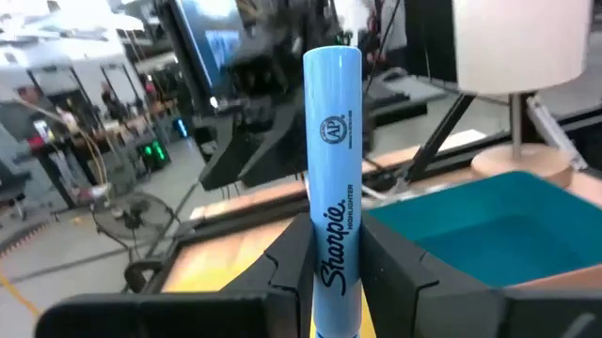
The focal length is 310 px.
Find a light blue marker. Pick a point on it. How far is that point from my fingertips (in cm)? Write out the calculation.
Where the fingertips would meet: at (331, 225), depth ~ 11.0 cm
Light blue marker: at (336, 161), depth ~ 8.9 cm
Forward = object depth - fingertip depth = 8.9 - 11.0 = -2.1 cm
Right of the fingertips ~ -0.1 cm
Down from the fingertips ~ -2.2 cm
Distance = sqrt(forward**2 + right**2 + down**2) = sqrt((-2.1)**2 + (-0.1)**2 + (-2.2)**2) = 3.0 cm
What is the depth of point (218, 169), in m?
0.232
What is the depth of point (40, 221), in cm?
384.3
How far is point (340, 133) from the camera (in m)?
0.087
